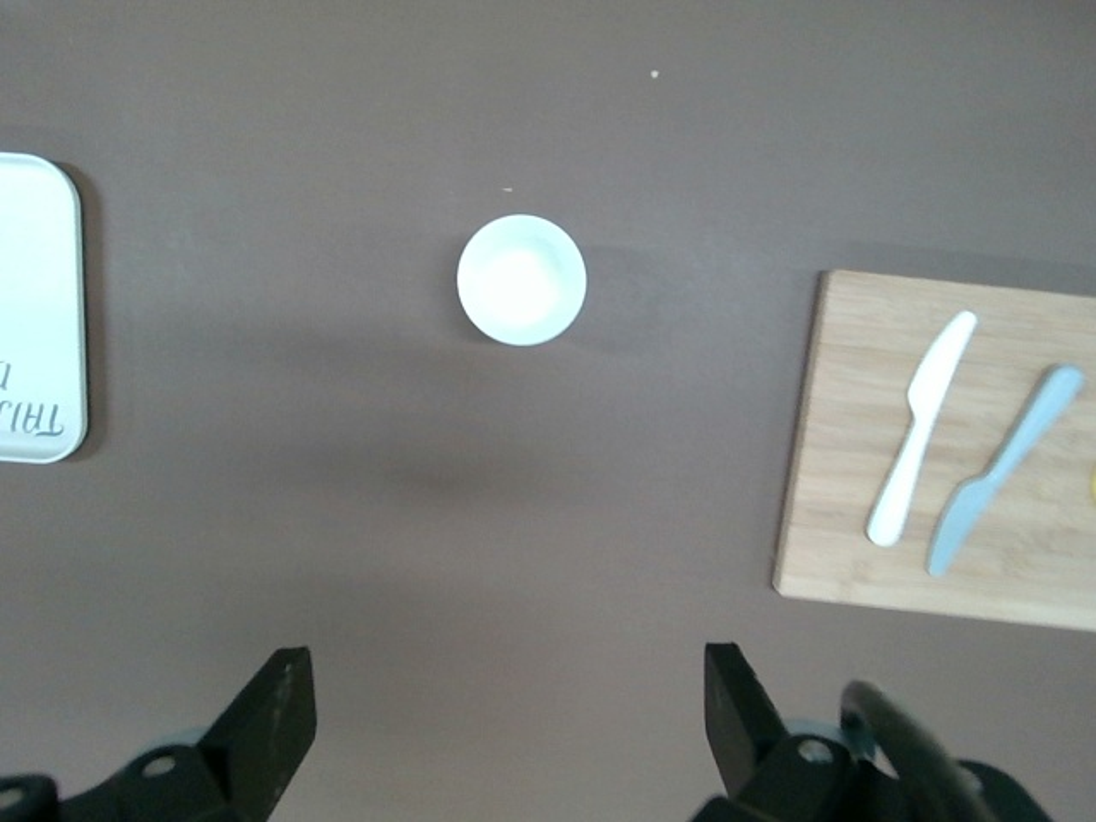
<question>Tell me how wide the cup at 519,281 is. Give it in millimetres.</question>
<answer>79 millimetres.</answer>
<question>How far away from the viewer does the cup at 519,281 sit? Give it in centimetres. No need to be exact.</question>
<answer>46 centimetres.</answer>
